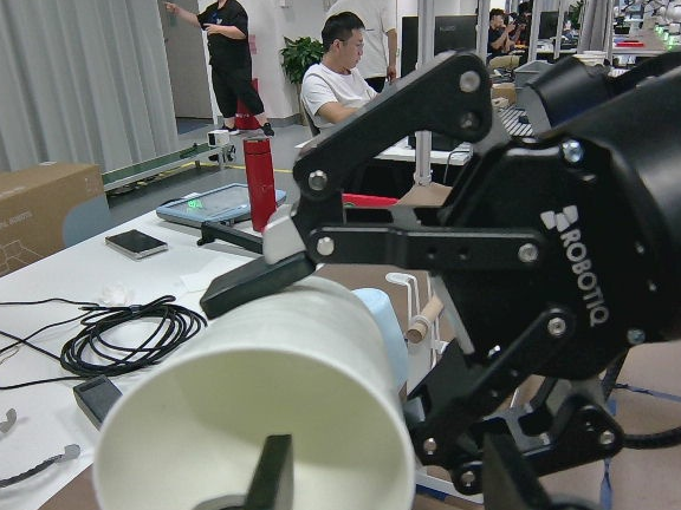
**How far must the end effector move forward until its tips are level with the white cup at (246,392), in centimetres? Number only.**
1.2

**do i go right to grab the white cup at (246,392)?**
no

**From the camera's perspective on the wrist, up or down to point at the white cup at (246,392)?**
up

